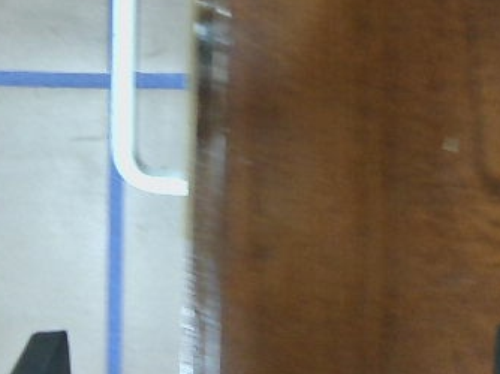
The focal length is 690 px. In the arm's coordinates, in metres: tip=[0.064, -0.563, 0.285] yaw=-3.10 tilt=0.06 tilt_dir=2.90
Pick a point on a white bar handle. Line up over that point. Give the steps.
White bar handle: pixel (122, 80)
Going straight down, the gripper lands at: (245, 218)
Gap right in the image: about -0.063 m
Gap up in the image: about 0.031 m
Image right, in the arm's axes = (cos(yaw), sin(yaw)) = (cos(-3.10), sin(-3.10)) = (-0.999, -0.042)
Image up, in the arm's axes = (-sin(yaw), cos(yaw)) = (0.042, -0.999)
Move = gap right * image right + gap up * image up = -0.063 * (-0.999, -0.042) + 0.031 * (0.042, -0.999) = (0.064, -0.028) m
Goal = tip + move = (0.064, -0.563) + (0.064, -0.028) = (0.128, -0.591) m
Length of the move = sqrt(0.064^2 + (-0.028)^2) = 0.070 m
Lined up before moving (within 0.02 m)? 0.070 >= 0.02, so no
